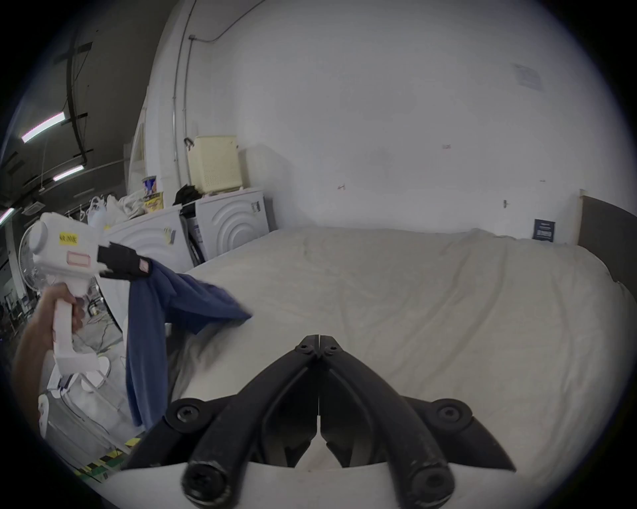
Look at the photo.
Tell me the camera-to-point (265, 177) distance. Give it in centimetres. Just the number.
145.6

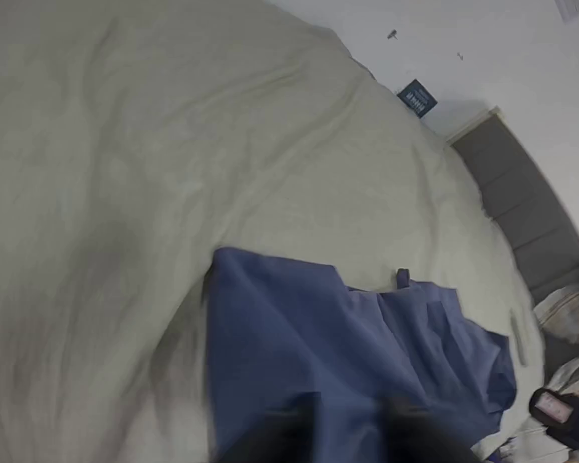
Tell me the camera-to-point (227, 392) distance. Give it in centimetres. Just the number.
13.7

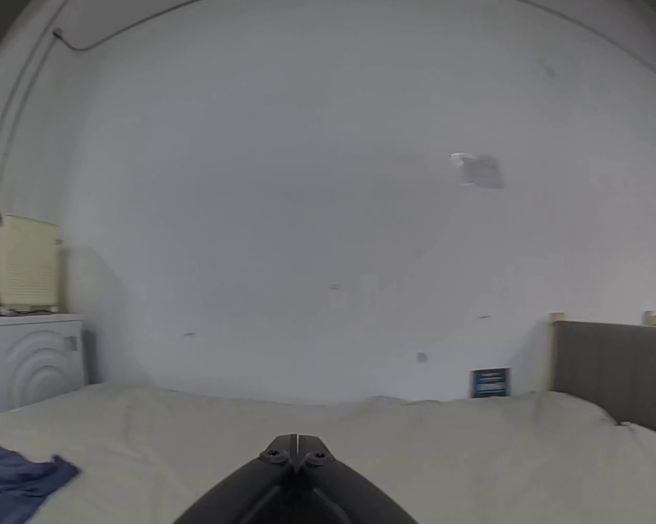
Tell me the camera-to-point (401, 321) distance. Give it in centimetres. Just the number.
113.4

